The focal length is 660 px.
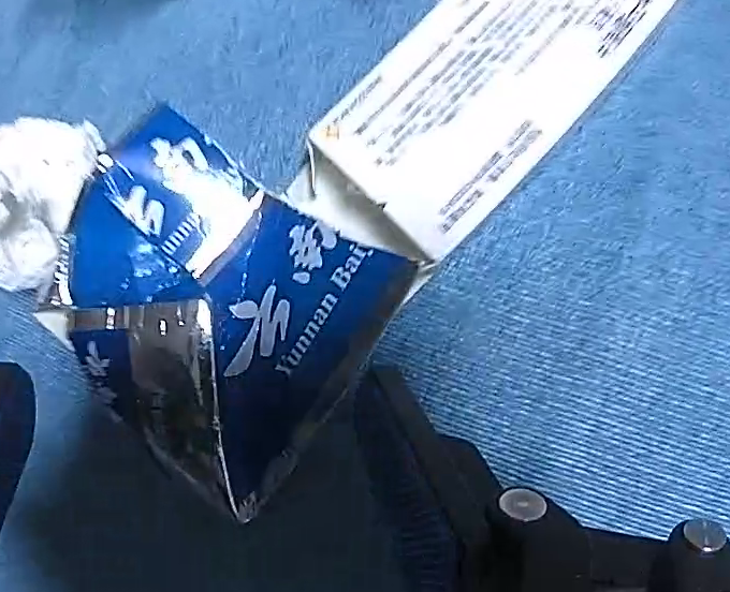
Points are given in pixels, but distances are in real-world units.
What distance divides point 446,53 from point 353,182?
0.039m

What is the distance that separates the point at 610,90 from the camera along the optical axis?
0.154 meters

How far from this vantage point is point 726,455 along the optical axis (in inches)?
5.42

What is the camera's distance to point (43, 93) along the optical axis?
199 mm

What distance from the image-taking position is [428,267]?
15.8 cm

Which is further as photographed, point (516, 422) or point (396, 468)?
point (516, 422)

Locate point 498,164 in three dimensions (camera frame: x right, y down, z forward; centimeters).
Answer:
(3.0, -2.8, 14.3)

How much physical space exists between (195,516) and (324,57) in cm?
13.0

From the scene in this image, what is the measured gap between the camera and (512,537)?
80mm

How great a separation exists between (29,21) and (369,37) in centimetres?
13.4

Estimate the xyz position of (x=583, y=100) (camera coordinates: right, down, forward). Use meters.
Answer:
(0.052, -0.042, 0.141)

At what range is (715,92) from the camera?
0.149m

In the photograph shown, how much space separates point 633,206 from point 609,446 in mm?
56

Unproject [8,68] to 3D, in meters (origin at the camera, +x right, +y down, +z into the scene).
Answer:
(-0.129, -0.083, 0.206)

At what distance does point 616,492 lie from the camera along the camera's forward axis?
0.143 m

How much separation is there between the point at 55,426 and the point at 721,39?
218 millimetres

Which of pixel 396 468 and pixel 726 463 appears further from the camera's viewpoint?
pixel 726 463

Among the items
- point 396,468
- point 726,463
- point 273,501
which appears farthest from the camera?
point 273,501

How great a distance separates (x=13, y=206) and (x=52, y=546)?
0.103 metres

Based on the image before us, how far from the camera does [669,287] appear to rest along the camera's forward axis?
14.7 cm

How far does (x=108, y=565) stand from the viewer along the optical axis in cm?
16.8

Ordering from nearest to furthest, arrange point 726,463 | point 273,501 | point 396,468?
point 396,468
point 726,463
point 273,501

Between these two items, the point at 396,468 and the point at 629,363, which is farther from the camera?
the point at 629,363
